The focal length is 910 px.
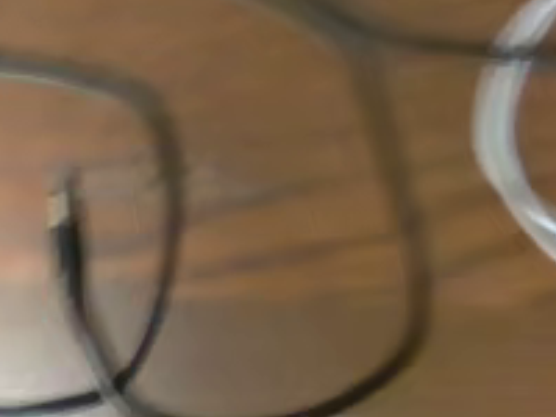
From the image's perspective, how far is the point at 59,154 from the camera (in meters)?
0.355

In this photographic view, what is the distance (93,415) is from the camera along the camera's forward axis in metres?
0.368

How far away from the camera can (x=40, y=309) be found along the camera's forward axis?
361 mm

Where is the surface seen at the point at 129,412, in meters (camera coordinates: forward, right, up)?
(0.370, -0.061, -0.084)

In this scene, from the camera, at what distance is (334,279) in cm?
37.5

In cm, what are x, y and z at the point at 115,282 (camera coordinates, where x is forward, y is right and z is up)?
(36.3, -6.6, -3.0)

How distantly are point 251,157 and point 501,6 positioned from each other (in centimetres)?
10.8

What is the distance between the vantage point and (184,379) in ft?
1.218

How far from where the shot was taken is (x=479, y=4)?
0.371m

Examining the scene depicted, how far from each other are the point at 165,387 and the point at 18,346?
6.3 cm

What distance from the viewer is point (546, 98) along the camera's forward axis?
378 mm

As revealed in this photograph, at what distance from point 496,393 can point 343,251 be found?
0.081 m

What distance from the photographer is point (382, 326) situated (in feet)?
1.243

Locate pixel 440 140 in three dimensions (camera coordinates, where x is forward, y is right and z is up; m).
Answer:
(0.374, 0.059, 0.026)

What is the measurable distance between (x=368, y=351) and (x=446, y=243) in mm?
52

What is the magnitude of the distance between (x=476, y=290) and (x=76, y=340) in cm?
15.8

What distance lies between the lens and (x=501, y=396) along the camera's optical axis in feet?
1.272

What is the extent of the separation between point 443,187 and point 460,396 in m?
0.083
